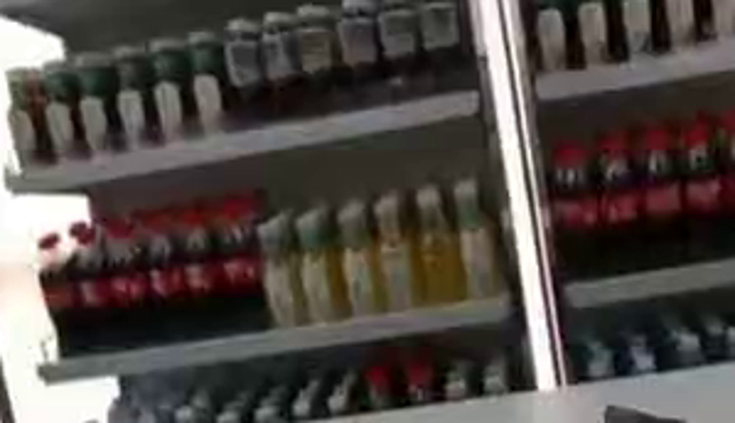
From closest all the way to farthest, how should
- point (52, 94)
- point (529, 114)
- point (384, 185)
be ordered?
point (529, 114)
point (52, 94)
point (384, 185)

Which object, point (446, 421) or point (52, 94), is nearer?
point (446, 421)

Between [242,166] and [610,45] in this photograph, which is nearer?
[610,45]

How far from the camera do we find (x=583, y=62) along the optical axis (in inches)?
55.42

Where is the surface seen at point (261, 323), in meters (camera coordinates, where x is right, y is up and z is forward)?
(-0.191, -0.206, 1.498)

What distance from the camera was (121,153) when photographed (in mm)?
1526

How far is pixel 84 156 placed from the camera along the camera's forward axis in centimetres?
156.9

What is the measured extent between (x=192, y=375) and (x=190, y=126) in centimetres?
52.9

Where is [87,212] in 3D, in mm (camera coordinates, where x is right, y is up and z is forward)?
(-638, -6, 1918)

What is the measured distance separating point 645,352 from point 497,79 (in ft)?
1.83

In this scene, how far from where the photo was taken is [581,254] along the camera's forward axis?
1.40m

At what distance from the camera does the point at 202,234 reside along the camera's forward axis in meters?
1.52

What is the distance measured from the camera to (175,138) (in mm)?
1532

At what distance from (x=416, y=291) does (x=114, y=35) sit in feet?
2.98

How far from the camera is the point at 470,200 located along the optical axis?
1.42 meters

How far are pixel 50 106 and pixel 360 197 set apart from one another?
60.0cm

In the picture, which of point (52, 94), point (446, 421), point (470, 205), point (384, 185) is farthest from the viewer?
point (384, 185)

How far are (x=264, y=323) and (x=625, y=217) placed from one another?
67.1 centimetres

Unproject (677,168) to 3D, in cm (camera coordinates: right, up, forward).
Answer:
(53.1, 7.3, 136.3)

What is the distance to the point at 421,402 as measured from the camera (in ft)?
4.66

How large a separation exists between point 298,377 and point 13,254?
1013mm

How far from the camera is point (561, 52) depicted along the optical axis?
1.40m

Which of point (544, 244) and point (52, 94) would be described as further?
point (52, 94)
